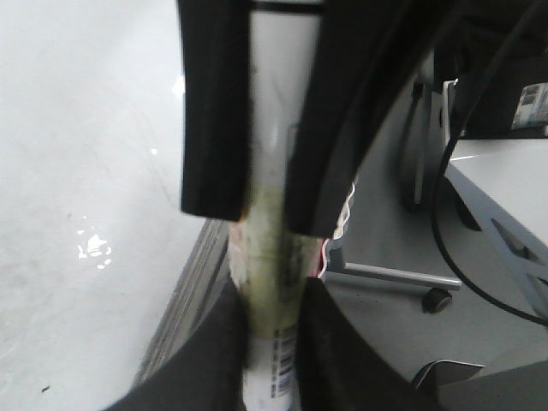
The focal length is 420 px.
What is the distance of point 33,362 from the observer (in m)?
0.194

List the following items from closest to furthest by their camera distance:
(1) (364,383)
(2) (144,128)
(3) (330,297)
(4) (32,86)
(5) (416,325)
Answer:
(1) (364,383) → (3) (330,297) → (4) (32,86) → (2) (144,128) → (5) (416,325)

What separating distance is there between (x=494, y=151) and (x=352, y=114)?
383 millimetres

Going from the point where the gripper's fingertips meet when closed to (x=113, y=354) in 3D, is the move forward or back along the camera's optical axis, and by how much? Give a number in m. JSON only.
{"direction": "forward", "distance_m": 0.099}

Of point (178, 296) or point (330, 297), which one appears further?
point (178, 296)

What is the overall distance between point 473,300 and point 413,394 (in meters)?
1.167

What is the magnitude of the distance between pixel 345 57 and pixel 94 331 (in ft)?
0.649

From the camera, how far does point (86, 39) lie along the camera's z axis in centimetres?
27.1

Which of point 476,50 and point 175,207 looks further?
point 476,50

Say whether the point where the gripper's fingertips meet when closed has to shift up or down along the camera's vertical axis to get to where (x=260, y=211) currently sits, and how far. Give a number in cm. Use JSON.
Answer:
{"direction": "up", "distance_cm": 2.8}

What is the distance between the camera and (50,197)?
0.737 feet

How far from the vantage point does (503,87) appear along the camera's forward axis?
0.364 metres

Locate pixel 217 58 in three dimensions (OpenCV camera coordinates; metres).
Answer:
(-0.010, -0.024, 0.078)

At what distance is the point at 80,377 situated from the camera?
0.666 feet

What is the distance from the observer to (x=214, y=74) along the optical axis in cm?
7.9

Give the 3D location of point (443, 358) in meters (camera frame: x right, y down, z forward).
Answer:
(0.403, 0.405, 1.014)

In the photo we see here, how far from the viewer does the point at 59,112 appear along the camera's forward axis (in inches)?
9.59

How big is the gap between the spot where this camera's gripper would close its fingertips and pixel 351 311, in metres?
1.073

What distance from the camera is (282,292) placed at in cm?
10.0

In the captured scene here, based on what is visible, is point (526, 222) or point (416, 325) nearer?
point (526, 222)

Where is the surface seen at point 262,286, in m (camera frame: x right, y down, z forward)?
(-0.003, 0.023, 0.099)

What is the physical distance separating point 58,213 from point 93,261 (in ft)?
0.102

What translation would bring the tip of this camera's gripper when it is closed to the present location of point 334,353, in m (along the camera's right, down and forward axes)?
(0.011, -0.003, -0.039)

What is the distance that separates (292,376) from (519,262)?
1.287 ft

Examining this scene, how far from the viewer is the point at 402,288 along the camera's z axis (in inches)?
45.06

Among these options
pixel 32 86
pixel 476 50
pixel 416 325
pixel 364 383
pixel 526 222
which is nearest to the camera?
pixel 364 383

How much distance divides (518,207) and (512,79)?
11.6cm
